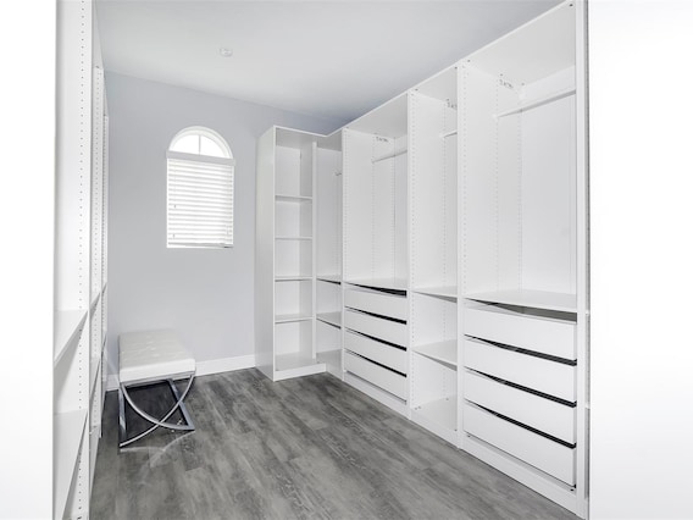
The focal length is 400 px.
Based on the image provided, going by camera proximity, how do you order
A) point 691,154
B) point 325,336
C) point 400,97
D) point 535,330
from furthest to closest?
point 325,336 → point 400,97 → point 535,330 → point 691,154

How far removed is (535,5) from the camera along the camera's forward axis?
2.38 metres

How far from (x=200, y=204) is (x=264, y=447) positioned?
2400mm

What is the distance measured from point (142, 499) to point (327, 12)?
295cm

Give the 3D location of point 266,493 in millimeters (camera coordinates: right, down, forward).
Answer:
(-402, 1183, 2036)

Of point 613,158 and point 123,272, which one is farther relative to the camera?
point 123,272

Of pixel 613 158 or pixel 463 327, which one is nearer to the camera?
pixel 613 158

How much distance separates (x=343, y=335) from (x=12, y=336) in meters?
2.89

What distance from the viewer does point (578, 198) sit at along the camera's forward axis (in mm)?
1698

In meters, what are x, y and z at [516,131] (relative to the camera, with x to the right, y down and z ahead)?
(1.13, -0.85, 2.60)

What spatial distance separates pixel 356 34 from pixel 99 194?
78.4 inches

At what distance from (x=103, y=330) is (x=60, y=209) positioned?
135 cm

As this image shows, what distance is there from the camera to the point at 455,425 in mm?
2518

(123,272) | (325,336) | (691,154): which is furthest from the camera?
(325,336)

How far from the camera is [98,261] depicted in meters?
2.50

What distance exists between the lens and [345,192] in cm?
366

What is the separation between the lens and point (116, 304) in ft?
11.6

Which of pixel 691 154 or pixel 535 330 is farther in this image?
pixel 535 330

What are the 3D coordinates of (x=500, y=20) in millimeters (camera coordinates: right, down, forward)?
(1006, -1560, 2560)

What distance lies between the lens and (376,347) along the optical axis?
322 centimetres

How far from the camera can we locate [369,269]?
3.82 meters

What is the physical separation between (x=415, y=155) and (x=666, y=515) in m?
2.29

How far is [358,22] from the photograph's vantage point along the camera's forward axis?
8.70ft
